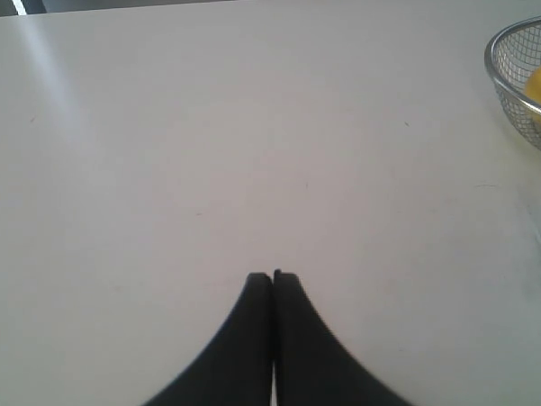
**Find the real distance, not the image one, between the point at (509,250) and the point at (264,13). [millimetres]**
Roughly 486 millimeters in a straight line.

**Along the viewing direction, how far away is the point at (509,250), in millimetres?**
About 293 millimeters from the camera.

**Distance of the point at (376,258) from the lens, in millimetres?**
It's 292 millimeters away.

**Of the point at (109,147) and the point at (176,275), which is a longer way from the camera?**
Farther: the point at (109,147)

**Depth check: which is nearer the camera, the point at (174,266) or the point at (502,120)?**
The point at (174,266) is the nearer one.

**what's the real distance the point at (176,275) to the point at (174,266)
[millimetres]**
Best guess: 8 millimeters.

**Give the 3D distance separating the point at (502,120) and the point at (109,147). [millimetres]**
Roughly 357 millimeters in a straight line.

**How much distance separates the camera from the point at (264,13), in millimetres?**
Depth: 635 millimeters.

